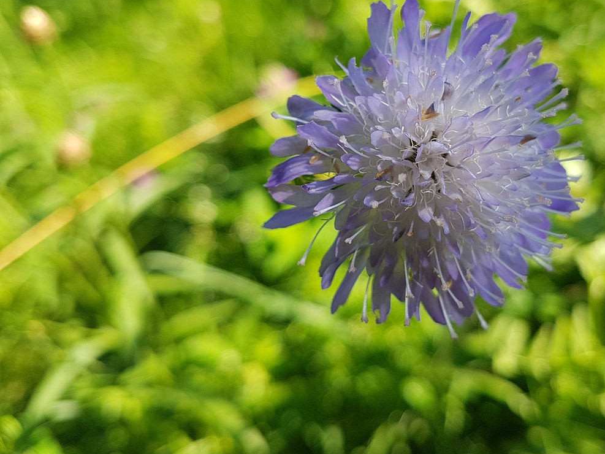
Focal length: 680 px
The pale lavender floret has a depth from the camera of 70mm.
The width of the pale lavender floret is 34mm.
